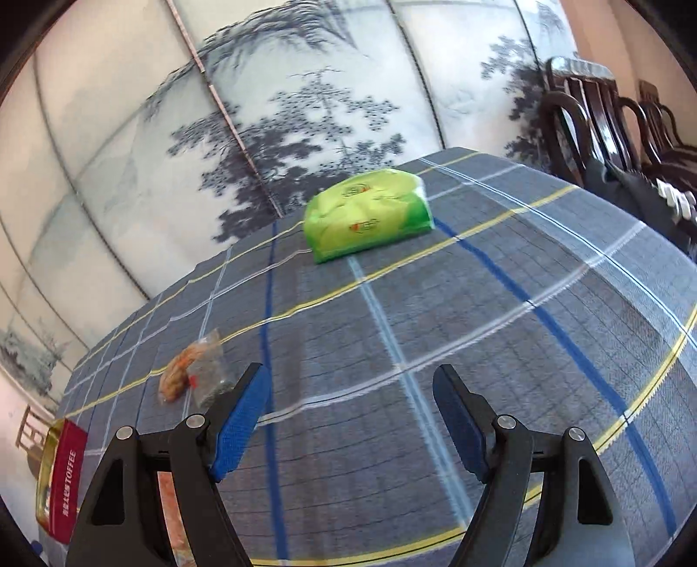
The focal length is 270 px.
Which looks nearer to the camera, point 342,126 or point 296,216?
point 296,216

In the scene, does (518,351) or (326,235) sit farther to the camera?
(326,235)

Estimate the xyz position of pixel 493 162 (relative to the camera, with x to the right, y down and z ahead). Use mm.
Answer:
(238, -220, 358)

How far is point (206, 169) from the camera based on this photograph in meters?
0.512

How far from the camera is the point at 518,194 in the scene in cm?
26.5

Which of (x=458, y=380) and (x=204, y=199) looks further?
(x=204, y=199)

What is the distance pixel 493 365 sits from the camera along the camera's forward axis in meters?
0.144

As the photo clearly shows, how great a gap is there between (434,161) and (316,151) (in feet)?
0.925

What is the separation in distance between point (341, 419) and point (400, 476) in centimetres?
5.4

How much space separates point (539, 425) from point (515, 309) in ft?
0.282

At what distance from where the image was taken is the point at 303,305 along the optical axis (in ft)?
0.852

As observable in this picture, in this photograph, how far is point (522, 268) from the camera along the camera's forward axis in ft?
0.615

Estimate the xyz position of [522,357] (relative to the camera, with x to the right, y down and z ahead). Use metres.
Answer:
(0.107, 0.038, 0.138)

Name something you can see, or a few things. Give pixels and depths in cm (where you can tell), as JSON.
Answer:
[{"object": "clear snack pack", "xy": [191, 371]}, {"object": "green pack", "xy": [368, 217], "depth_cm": 26.3}]

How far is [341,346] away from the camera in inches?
7.99

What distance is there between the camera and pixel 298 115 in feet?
1.653

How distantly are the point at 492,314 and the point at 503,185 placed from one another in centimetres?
22.7

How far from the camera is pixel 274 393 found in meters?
0.193
